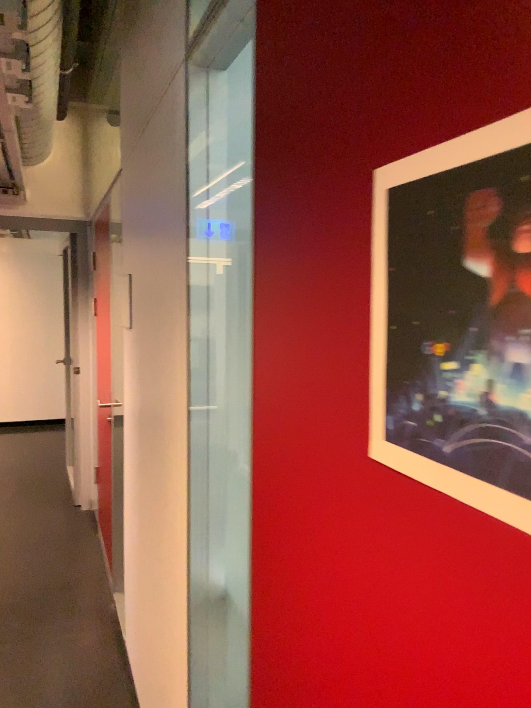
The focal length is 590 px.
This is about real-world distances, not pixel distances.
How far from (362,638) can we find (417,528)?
0.17 m

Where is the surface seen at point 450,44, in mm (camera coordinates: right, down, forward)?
(146, -237, 462)

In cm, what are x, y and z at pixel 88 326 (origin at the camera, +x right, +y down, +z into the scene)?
(-128, -14, 428)

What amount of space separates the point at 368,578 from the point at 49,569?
3.43 m

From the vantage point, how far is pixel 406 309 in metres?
0.52

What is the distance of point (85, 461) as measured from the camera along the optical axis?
14.1ft

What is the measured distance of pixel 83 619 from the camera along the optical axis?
2.94 metres

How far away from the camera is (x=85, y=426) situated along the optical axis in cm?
427

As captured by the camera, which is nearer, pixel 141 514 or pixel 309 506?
pixel 309 506

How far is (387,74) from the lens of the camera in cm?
55

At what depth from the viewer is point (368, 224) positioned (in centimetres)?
57

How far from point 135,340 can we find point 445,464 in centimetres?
147

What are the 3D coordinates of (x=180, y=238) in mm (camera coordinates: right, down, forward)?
(-230, -294, 1596)

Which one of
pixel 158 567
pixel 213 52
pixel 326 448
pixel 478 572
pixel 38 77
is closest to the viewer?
pixel 478 572

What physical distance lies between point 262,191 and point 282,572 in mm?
542

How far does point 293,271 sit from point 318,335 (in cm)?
11

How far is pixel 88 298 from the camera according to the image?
13.8 ft

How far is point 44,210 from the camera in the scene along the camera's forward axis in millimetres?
4137

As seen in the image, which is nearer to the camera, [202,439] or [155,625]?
[202,439]

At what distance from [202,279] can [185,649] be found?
2.94ft

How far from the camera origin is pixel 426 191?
1.61 feet

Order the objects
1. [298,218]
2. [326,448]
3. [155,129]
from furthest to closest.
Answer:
[155,129] > [298,218] > [326,448]

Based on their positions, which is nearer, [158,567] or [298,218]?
[298,218]
